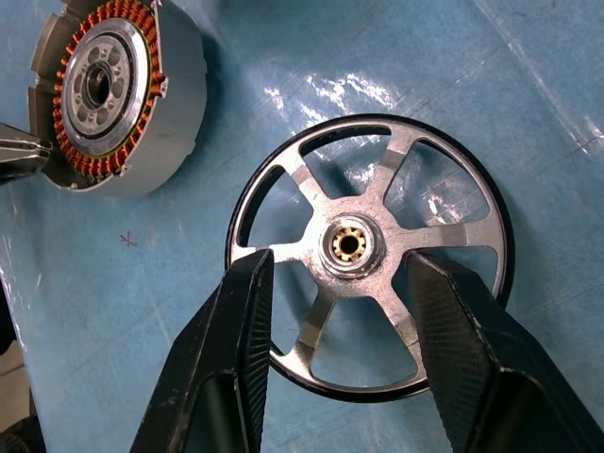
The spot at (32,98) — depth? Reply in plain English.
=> 173 millimetres or so.
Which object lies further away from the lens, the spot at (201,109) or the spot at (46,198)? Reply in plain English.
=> That's the spot at (46,198).
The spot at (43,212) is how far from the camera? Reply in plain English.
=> Its depth is about 213 millimetres.
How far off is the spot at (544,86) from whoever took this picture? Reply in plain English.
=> Somewhere near 104 millimetres.
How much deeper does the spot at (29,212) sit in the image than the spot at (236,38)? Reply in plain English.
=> Around 67 millimetres, I think.
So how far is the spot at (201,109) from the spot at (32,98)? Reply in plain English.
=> Roughly 90 millimetres in a straight line.
